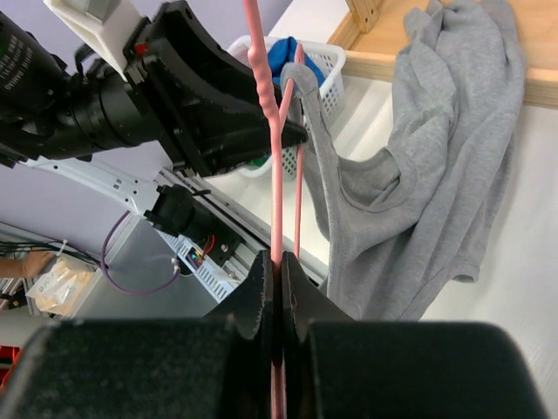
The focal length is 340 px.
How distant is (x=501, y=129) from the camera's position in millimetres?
407

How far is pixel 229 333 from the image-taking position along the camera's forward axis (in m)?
0.038

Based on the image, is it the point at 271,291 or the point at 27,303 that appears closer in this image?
the point at 271,291

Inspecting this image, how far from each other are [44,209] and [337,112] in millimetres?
686

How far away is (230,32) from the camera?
35.09 inches

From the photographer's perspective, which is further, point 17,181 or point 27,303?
point 27,303

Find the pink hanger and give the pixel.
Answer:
(277, 148)

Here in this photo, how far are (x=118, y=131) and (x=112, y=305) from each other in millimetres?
681

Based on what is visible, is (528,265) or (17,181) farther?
(17,181)

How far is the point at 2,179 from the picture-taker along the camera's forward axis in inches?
27.51

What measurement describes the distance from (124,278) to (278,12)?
32.10 inches

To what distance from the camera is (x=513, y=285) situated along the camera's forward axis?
1.252ft

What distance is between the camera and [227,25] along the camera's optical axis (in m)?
0.880

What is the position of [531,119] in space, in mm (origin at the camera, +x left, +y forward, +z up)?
(-328, 444, 124)

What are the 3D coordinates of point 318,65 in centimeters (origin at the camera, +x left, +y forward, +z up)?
(-6.6, 62.3, 27.0)

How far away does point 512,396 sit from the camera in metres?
0.029

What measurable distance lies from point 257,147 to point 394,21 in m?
0.566

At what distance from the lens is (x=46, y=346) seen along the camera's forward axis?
32 millimetres
